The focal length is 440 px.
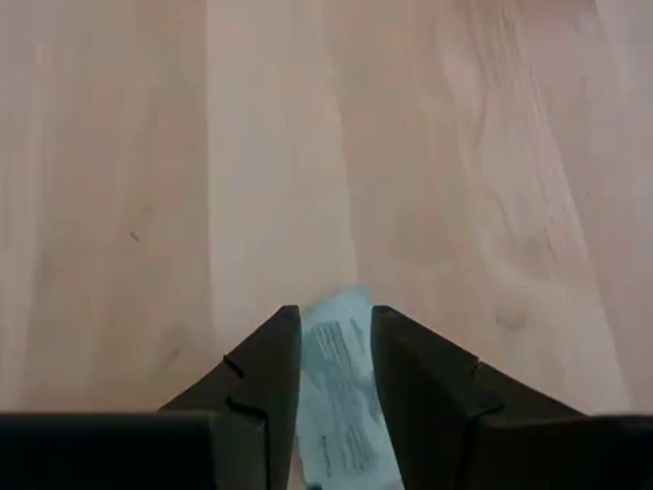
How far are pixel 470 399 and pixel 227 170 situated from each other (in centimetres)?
10.7

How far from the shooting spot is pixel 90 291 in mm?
119

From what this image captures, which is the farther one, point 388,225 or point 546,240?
point 546,240

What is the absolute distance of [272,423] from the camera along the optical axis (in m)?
0.062

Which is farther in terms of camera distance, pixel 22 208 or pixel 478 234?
pixel 478 234

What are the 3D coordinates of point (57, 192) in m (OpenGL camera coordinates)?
(-0.080, 0.016, -0.124)

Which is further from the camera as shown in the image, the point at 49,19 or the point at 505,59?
the point at 505,59

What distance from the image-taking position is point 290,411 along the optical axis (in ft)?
0.265

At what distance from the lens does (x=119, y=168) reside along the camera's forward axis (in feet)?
0.433

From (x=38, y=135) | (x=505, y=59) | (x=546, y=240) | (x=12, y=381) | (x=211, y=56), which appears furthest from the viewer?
(x=505, y=59)

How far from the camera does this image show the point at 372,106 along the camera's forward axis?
0.171 meters

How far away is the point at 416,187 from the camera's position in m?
0.166

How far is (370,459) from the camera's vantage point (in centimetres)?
13.0

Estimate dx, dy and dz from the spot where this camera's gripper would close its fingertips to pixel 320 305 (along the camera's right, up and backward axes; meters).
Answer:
(-0.004, 0.000, -0.030)

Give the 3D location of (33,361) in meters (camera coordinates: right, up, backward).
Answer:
(-0.078, -0.031, -0.109)

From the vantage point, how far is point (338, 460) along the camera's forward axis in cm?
12.6

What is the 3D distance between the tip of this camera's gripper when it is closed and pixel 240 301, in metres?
0.036

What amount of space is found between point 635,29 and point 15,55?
28.4 cm

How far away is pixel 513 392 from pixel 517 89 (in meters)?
0.170

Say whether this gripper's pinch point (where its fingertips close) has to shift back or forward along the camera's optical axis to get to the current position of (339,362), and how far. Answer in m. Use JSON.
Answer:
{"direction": "forward", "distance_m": 0.026}

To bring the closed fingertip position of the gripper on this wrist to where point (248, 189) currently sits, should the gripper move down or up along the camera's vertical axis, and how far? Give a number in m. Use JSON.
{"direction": "up", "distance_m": 0.037}

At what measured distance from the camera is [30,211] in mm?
120

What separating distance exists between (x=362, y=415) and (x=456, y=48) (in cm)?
15.7

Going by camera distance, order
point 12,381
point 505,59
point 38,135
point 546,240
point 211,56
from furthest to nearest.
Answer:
point 505,59 > point 546,240 > point 211,56 > point 38,135 > point 12,381

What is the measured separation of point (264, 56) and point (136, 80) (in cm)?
4.8

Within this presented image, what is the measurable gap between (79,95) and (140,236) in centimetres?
5.2

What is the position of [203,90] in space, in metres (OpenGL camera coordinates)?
(-0.043, 0.054, -0.150)
